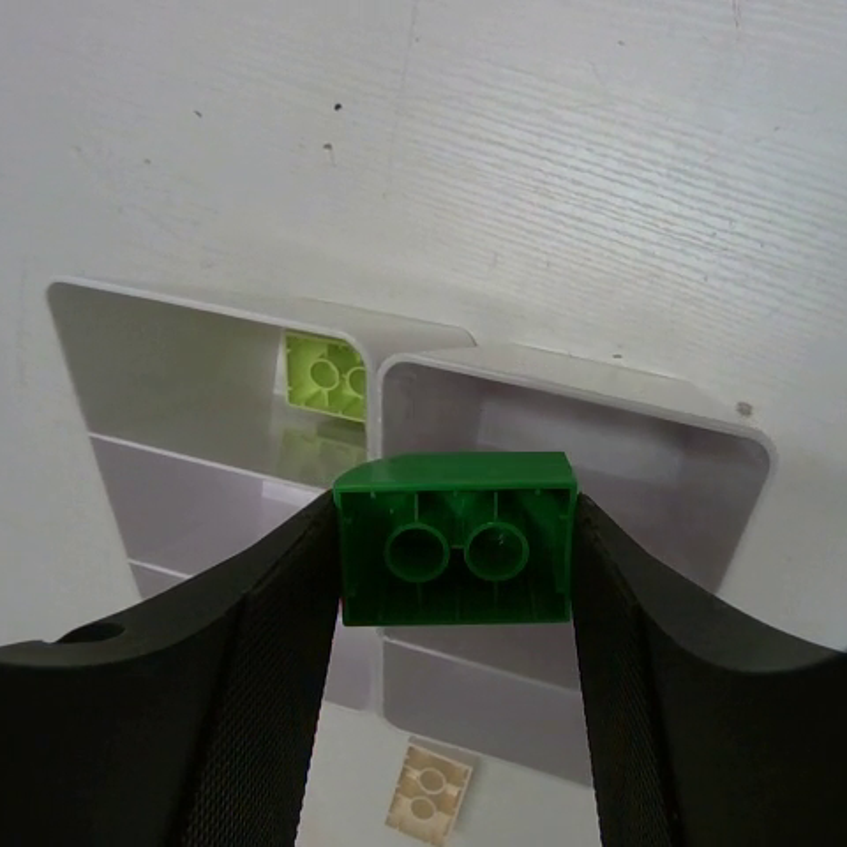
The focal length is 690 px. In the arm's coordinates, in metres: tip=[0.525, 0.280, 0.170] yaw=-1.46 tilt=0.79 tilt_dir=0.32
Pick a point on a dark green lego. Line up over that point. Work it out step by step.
Dark green lego: pixel (454, 537)
Where the gripper would land: (458, 510)
Error right in the image ≈ 0.003 m
Error up in the image ≈ -0.001 m
Image right, in the arm's axes = (cos(yaw), sin(yaw)) = (cos(-1.46), sin(-1.46)) = (0.111, -0.994)
Image up, in the arm's axes = (-sin(yaw), cos(yaw)) = (0.994, 0.111)
Move = error right × image right + error up × image up = 0.003 × (0.111, -0.994) + (-0.001) × (0.994, 0.111) = (-0.001, -0.003) m
Goal = tip + move = (0.525, 0.280) + (-0.001, -0.003) = (0.524, 0.277) m
Distance to move = √((-0.001)² + (-0.003)²) = 0.003 m
Lined up before the move (within 0.02 m)? 0.003 < 0.02, so yes
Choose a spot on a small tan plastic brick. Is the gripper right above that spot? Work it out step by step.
Small tan plastic brick: pixel (434, 780)
Where the gripper would land: (458, 510)
Error right in the image ≈ -0.047 m
Error up in the image ≈ -0.159 m
Image right, in the arm's axes = (cos(yaw), sin(yaw)) = (cos(-1.46), sin(-1.46)) = (0.111, -0.994)
Image up, in the arm's axes = (-sin(yaw), cos(yaw)) = (0.994, 0.111)
Move = error right × image right + error up × image up = -0.047 × (0.111, -0.994) + (-0.159) × (0.994, 0.111) = (-0.163, 0.029) m
Goal = tip + move = (0.525, 0.280) + (-0.163, 0.029) = (0.362, 0.309) m
Distance to move = √((-0.163)² + 0.029²) = 0.166 m
Lined up (within 0.02 m)? 0.166 ≥ 0.02, so no
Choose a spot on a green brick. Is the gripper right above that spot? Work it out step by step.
Green brick: pixel (323, 366)
Where the gripper would land: (458, 510)
Error right in the image ≈ -0.080 m
Error up in the image ≈ 0.028 m
Image right, in the arm's axes = (cos(yaw), sin(yaw)) = (cos(-1.46), sin(-1.46)) = (0.111, -0.994)
Image up, in the arm's axes = (-sin(yaw), cos(yaw)) = (0.994, 0.111)
Move = error right × image right + error up × image up = -0.080 × (0.111, -0.994) + 0.028 × (0.994, 0.111) = (0.019, 0.083) m
Goal = tip + move = (0.525, 0.280) + (0.019, 0.083) = (0.544, 0.363) m
Distance to move = √(0.019² + 0.083²) = 0.085 m
Lined up (within 0.02 m)? 0.085 ≥ 0.02, so no
